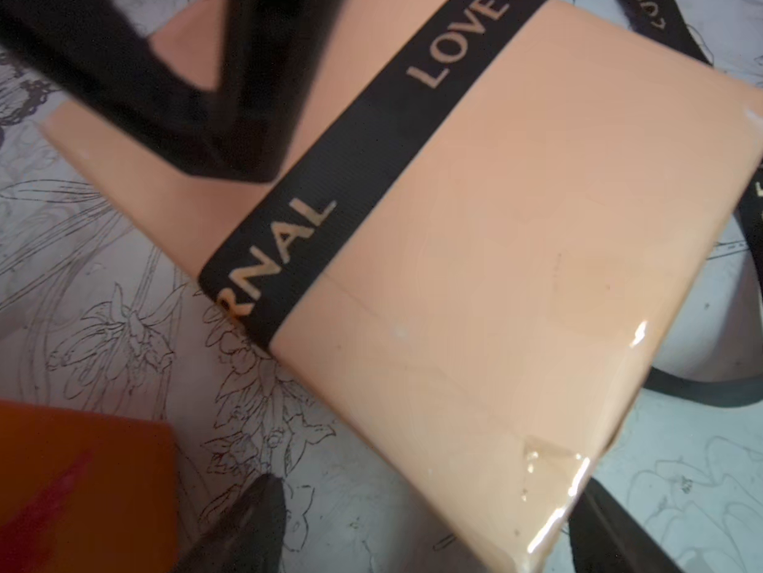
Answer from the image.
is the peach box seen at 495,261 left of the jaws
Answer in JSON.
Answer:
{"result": false}
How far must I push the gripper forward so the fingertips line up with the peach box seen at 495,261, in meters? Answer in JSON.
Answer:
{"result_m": 0.022}
